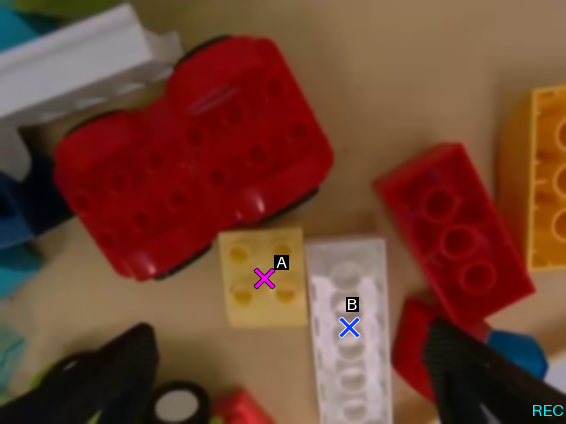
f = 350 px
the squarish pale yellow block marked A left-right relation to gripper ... left
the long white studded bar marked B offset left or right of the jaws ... 2.4 cm to the right
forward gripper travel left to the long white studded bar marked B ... 3.7 cm
